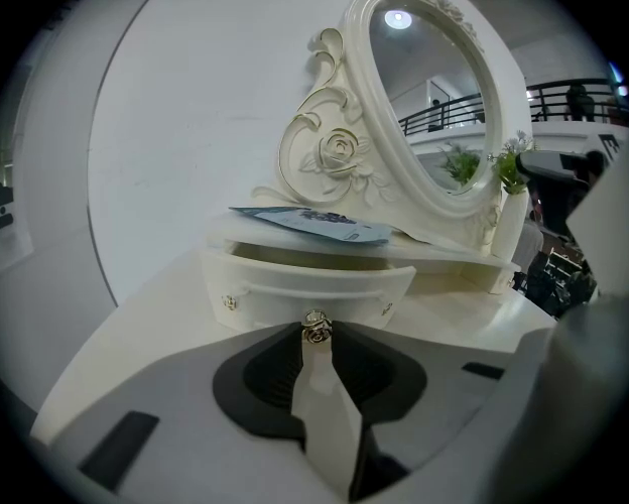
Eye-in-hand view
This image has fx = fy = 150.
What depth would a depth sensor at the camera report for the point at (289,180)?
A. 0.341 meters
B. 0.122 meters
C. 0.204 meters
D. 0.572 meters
C.
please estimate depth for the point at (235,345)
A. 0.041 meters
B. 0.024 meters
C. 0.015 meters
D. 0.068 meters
D.
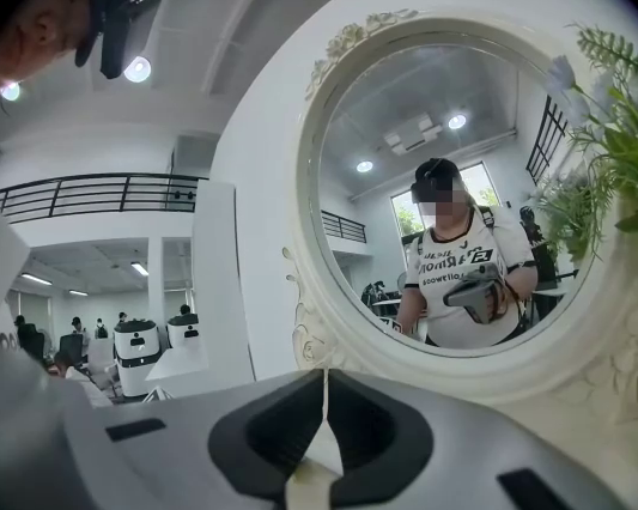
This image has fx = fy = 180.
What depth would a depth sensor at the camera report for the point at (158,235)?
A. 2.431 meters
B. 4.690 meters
A.
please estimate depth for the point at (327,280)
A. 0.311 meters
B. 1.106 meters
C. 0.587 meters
A.
